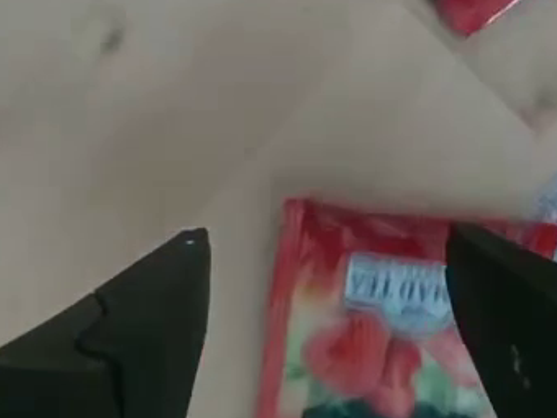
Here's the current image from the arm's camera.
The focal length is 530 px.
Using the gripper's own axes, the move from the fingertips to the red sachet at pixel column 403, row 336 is 2 cm to the right, 3 cm down and 0 cm forward.
